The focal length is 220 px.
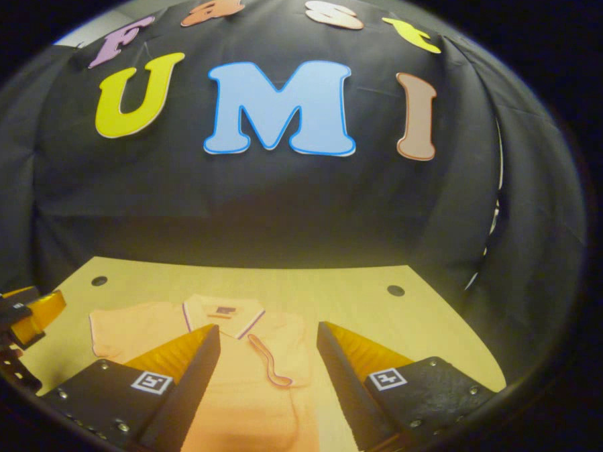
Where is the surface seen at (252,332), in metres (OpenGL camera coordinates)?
(-0.087, -0.233, -0.356)

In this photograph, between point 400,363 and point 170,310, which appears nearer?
point 400,363

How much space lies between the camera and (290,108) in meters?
0.434

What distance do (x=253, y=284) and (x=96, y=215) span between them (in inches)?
22.54

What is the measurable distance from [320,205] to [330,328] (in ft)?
1.437

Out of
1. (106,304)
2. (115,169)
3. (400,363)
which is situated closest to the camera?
(400,363)

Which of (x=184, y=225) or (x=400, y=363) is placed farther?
(x=184, y=225)

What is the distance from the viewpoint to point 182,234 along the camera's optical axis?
1.721ft

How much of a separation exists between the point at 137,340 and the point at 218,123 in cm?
56.2

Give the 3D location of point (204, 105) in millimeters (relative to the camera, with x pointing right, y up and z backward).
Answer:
(-220, 344, -408)

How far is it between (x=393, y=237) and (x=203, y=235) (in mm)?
565

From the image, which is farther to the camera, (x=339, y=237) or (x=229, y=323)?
(x=339, y=237)

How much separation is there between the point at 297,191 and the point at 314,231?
13.5cm

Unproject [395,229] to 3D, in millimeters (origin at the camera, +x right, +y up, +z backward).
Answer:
(292, -7, -620)

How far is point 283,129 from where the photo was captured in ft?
1.489

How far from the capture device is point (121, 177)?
0.426m

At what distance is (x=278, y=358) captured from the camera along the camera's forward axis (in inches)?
11.37

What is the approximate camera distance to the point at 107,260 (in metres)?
0.492

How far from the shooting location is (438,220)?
0.605 m

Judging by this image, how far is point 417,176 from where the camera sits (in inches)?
21.52

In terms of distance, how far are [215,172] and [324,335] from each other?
1.556 ft

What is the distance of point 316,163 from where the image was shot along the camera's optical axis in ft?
1.629

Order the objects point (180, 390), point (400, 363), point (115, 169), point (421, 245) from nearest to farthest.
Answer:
point (180, 390) < point (400, 363) < point (115, 169) < point (421, 245)
